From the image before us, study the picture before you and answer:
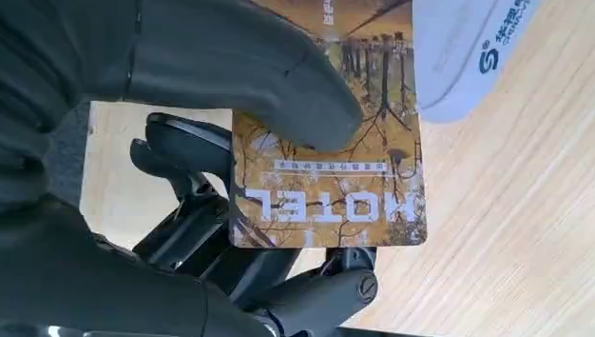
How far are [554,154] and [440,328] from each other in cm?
13.7

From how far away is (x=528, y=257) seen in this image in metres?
0.224

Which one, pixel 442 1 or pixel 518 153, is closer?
pixel 442 1

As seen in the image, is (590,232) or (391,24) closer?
(391,24)

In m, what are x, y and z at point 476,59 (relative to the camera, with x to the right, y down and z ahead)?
(0.060, -0.036, 0.133)

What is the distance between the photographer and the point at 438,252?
217 millimetres

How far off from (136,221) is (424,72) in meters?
0.142

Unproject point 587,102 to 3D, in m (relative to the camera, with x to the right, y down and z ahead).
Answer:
(0.129, -0.030, 0.171)

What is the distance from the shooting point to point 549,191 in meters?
0.198

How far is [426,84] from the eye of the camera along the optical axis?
13.6 centimetres

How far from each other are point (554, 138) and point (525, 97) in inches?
1.20

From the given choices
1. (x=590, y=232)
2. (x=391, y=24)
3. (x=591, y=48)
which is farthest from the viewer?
(x=590, y=232)

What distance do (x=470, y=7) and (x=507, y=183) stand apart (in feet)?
0.337

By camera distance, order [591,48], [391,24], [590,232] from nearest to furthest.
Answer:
[391,24]
[591,48]
[590,232]

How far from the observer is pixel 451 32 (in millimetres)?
127

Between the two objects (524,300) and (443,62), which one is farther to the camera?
(524,300)

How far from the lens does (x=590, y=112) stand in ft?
0.569

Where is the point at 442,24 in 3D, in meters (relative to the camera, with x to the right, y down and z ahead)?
(0.045, -0.045, 0.126)

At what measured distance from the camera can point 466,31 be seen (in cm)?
12.7

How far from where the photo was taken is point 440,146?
0.177 meters

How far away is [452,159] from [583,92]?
62 mm

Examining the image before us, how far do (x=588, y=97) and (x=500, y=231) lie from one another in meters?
0.080

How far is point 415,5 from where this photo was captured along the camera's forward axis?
0.122 metres
